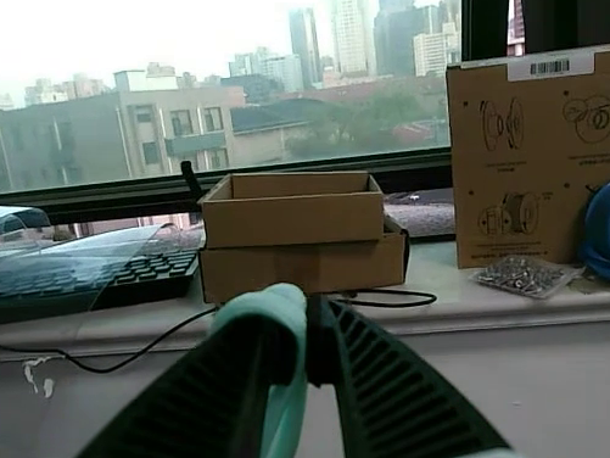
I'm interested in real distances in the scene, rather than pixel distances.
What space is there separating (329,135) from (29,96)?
484 millimetres

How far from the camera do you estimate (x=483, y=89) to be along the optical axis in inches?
20.71

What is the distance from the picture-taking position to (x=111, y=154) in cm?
93.2

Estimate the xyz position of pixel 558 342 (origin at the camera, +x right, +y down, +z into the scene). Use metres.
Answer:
(0.213, 0.096, 0.461)

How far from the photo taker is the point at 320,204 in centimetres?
52.6

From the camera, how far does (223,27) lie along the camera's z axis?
856 mm

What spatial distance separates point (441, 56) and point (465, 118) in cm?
36.8

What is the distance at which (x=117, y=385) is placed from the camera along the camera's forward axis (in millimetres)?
513

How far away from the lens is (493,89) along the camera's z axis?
20.66 inches

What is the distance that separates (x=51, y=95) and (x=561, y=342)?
2.700ft

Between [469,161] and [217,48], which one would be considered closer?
[469,161]

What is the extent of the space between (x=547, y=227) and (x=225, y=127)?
1.785ft

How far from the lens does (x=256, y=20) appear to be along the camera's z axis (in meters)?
0.850

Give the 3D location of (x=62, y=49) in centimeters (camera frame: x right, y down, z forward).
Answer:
(-37.8, -28.1, 87.6)

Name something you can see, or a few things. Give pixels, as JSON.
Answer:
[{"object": "teal strap", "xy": [278, 395]}]

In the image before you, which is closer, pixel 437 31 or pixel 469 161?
pixel 469 161

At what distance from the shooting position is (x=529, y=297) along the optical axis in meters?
0.491
